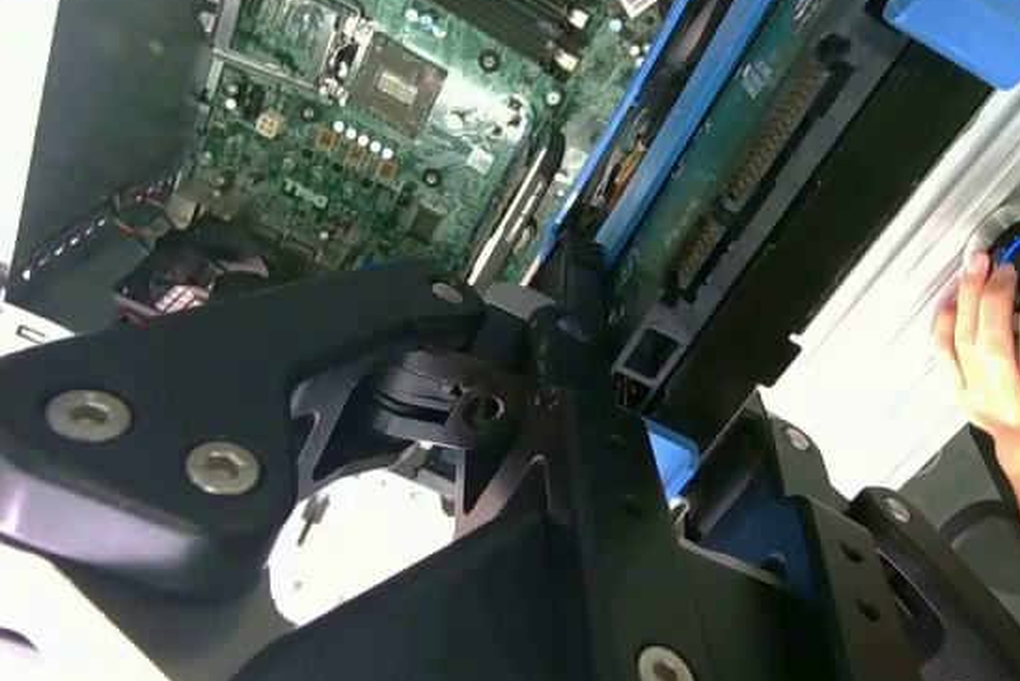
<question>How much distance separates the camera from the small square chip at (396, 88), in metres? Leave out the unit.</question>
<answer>0.399</answer>
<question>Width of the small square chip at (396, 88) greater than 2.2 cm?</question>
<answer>yes</answer>
